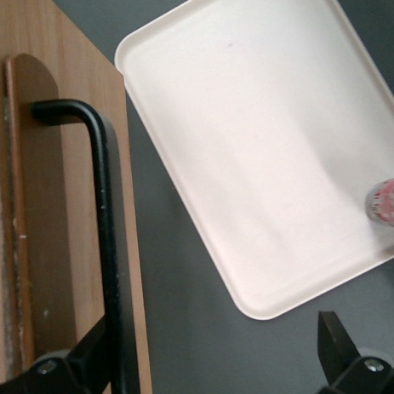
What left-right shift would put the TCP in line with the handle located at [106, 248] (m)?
Probably 0.042m left.
